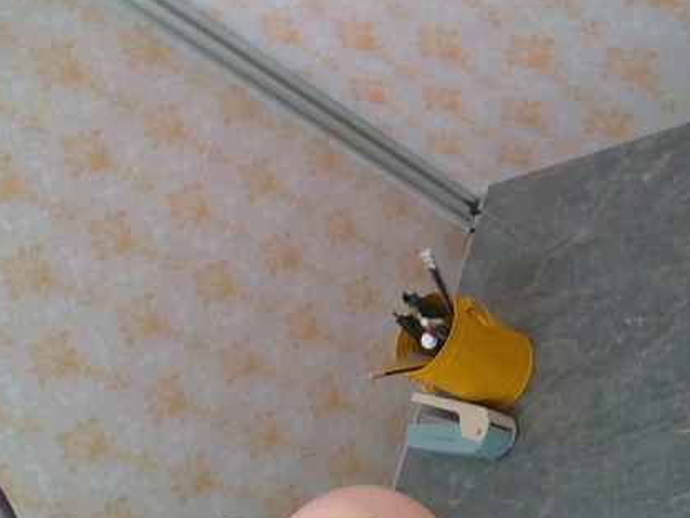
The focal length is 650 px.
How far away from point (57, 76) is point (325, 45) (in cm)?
29.0

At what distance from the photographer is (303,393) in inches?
31.91

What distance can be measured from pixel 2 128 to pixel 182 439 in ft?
1.238

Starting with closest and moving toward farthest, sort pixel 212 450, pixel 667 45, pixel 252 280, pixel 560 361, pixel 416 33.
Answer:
pixel 667 45
pixel 560 361
pixel 416 33
pixel 212 450
pixel 252 280

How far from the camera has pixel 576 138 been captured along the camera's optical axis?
2.405 ft

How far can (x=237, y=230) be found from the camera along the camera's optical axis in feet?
2.614

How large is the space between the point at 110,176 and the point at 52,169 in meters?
0.057

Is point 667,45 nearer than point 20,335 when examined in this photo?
Yes

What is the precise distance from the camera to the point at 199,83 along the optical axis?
79.8cm

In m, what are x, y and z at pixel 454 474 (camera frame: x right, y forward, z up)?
(0.120, 0.691, -0.237)

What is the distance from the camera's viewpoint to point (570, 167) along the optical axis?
76.7cm

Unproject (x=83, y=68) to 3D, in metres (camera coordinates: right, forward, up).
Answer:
(-0.282, 0.736, 0.205)

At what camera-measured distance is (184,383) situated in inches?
29.26

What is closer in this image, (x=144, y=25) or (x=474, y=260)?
(x=144, y=25)

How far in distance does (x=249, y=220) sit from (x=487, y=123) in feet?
1.017

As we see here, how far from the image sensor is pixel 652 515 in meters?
0.477

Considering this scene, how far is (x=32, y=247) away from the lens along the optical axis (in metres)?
0.688

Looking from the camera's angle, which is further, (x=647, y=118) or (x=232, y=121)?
(x=232, y=121)

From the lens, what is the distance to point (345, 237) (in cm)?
86.8

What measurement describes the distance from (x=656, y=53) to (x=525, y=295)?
11.12 inches

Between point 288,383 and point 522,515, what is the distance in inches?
13.14

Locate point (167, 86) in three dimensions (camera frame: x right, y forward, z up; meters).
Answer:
(-0.204, 0.779, 0.198)

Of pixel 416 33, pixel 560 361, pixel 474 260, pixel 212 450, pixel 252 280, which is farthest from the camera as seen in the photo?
pixel 474 260
